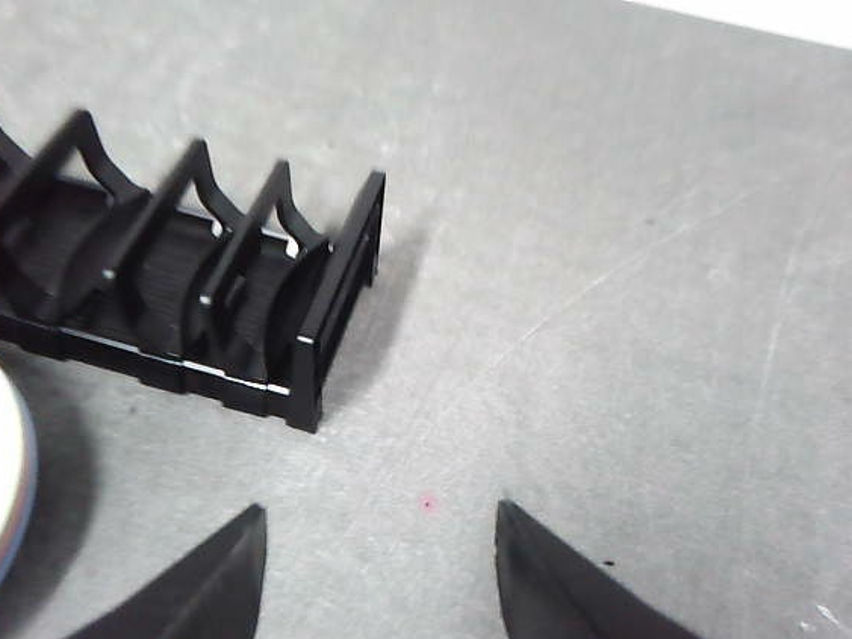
Input: Which way is the black slotted plastic plate rack located at (173, 280) from the fingertips, left or right, and how far (cm)? Round it.
Output: left 12
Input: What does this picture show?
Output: A black slotted rack sits on a scuffed grey surface, with part of a pale rounded object at the left edge and two dark gripper fingers at the bottom.
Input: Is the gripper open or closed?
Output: It is open.
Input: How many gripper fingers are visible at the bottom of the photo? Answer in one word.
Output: Two
Input: i need the depth for the black slotted plastic plate rack located at (173, 280)
(Unit: cm) Round it.
Output: 40
